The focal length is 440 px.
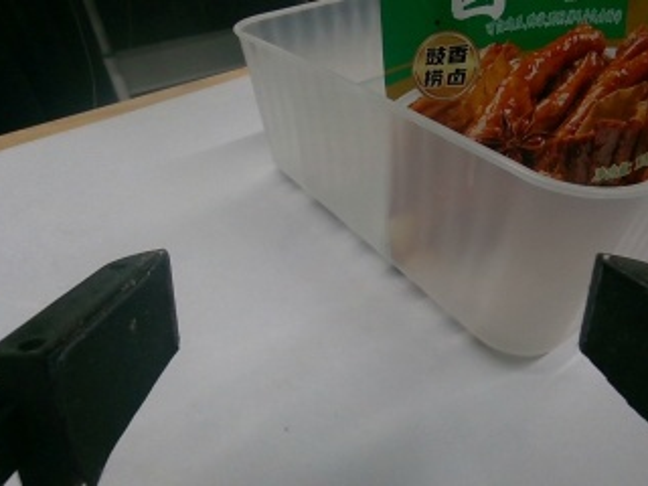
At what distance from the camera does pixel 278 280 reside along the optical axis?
0.748ft

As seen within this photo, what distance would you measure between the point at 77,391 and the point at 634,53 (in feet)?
0.763

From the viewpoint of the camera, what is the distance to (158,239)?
0.852 ft

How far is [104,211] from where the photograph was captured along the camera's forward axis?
284 millimetres

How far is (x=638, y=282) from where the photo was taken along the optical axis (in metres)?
0.078

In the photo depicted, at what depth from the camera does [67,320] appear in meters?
0.064

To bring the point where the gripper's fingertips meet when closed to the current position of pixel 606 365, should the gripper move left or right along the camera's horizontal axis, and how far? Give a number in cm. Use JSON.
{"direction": "right", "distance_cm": 4.5}

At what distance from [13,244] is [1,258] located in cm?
1.2

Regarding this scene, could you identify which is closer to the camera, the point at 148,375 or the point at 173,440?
the point at 148,375

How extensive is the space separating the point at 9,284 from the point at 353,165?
0.195 m

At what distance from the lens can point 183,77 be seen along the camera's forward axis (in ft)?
5.409

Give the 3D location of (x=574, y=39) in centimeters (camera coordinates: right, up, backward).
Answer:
(10.6, 8.7, -18.3)

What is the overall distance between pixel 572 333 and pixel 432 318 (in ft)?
0.189

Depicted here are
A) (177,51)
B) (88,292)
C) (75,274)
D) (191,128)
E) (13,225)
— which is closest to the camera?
(88,292)

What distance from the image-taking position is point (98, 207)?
28.8 cm

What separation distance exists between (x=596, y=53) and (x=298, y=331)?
0.587 ft

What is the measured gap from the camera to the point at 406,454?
0.516 ft

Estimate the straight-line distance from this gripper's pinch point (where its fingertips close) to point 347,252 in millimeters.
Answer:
127

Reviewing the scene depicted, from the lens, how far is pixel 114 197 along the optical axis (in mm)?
297

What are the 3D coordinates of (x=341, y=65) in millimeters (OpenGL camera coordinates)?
(12, 123, -304)

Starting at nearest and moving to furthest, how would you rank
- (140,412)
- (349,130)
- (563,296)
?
(563,296) → (140,412) → (349,130)

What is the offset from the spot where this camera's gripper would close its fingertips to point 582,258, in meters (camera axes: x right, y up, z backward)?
(0.068, 0.003, -0.022)

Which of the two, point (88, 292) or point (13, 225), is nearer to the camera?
point (88, 292)

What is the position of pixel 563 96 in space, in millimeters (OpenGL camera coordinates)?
(104, 64, -187)

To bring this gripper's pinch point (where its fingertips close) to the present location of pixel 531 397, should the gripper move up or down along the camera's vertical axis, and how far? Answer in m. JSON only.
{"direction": "down", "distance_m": 0.053}

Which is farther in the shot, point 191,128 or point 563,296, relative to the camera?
point 191,128

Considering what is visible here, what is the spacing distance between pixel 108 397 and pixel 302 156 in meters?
0.203
